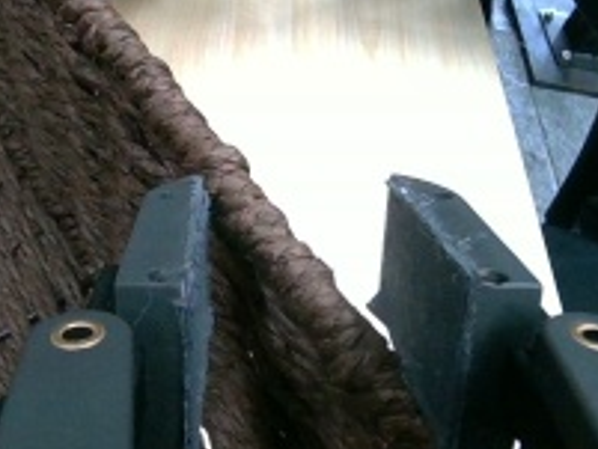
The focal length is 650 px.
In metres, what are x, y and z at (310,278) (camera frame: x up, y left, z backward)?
(-0.008, -0.002, -0.098)

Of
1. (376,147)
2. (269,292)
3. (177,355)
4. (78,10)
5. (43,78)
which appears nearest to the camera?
(177,355)

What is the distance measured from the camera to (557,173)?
129.7cm

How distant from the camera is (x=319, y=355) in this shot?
9.5 cm

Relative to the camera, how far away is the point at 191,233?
0.287ft

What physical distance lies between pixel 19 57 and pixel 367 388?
0.149m

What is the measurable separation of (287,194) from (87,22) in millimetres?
132

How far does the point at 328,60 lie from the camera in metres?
0.306

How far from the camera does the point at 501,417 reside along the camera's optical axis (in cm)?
8.1

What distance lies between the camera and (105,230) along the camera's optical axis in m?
0.190

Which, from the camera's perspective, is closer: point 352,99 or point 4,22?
point 4,22

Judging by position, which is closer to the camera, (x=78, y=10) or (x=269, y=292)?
(x=269, y=292)

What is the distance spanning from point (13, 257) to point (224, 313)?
11.9 centimetres

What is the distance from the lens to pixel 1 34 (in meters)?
0.187

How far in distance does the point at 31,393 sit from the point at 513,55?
1556 mm

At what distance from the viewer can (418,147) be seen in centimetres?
28.9

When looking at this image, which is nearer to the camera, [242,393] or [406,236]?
[406,236]

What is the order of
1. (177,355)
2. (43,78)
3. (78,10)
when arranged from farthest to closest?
(43,78)
(78,10)
(177,355)

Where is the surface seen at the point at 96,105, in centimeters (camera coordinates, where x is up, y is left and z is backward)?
(3.0, 5.0, -15.6)

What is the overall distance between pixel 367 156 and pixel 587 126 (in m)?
1.264

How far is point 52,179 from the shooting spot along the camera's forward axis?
0.208m

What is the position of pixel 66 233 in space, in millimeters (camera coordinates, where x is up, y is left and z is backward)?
(-3, 81, -220)

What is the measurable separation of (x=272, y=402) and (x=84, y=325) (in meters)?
0.067
